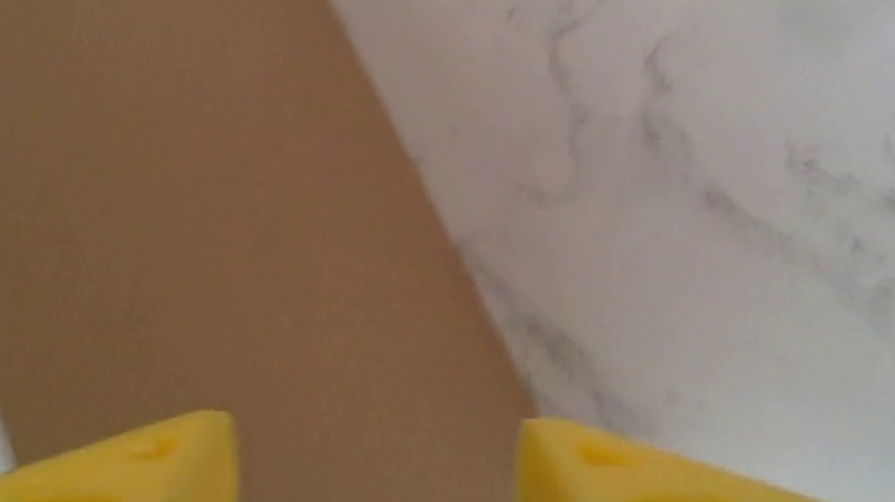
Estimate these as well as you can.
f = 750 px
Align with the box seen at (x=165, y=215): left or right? Hmm, left.
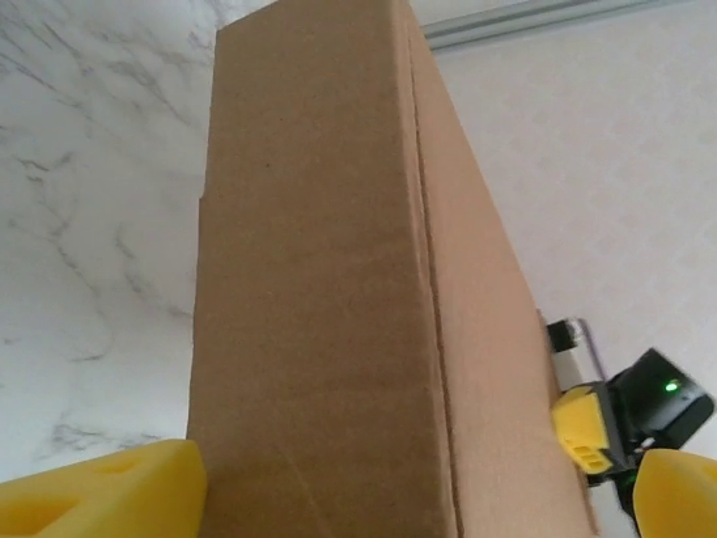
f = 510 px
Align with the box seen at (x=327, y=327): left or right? Hmm, left.
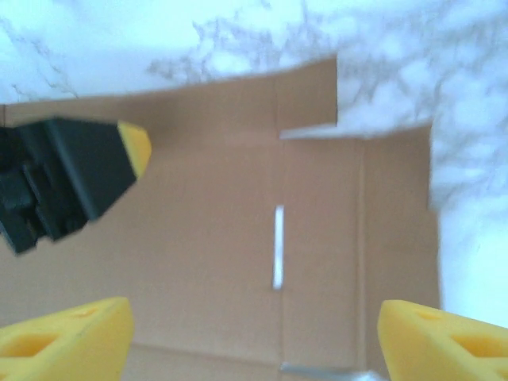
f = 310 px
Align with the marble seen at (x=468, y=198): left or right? Hmm, right.
